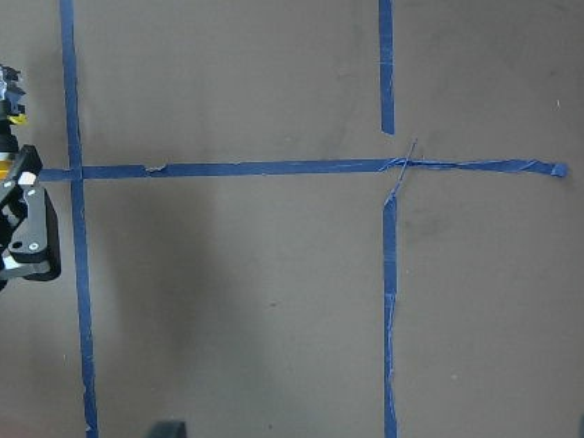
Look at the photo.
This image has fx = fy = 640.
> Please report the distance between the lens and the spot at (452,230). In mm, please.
about 489 mm
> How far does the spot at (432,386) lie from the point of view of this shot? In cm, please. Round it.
about 51 cm
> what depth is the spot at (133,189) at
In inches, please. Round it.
about 20 in
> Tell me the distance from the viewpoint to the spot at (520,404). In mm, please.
about 503 mm
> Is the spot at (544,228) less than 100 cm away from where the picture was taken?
yes
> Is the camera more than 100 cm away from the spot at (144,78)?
no
